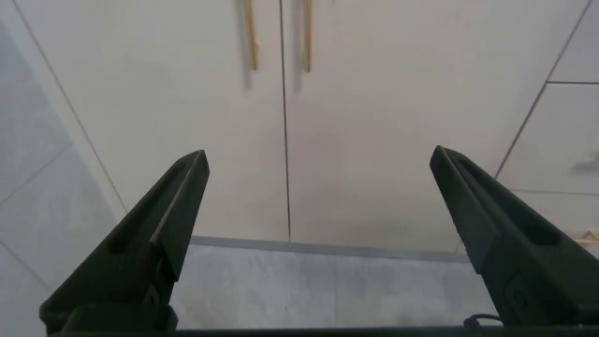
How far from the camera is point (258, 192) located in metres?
0.639

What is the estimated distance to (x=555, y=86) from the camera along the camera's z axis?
44.6 centimetres

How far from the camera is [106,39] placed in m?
0.459

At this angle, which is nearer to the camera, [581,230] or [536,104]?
[536,104]

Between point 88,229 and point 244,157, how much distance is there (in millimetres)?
399

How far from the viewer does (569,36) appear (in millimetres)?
401

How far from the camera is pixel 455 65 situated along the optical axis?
17.27 inches

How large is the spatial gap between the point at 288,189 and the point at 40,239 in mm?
475

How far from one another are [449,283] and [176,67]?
2.604 feet

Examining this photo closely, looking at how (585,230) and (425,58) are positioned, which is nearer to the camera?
(425,58)

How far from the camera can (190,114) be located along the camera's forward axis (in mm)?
531

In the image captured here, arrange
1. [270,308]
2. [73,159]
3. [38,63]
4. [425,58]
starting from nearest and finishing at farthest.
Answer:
[425,58] → [38,63] → [73,159] → [270,308]

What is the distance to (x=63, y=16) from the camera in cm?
44.3

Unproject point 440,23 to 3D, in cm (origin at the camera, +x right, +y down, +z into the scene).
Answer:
(19.5, -20.4, 40.4)

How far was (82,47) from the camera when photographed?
1.545 feet

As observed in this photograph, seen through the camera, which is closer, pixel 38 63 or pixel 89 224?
pixel 38 63

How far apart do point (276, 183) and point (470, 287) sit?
57.3 cm

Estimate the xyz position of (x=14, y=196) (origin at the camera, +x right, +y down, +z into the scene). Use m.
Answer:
(-0.480, 0.039, 0.499)

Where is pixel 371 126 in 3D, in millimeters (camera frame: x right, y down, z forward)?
(126, -80, 516)

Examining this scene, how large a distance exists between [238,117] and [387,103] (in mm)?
255

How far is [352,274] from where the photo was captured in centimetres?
78.3

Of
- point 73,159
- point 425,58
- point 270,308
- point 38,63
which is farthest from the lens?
point 270,308

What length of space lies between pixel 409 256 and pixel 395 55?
0.567 metres
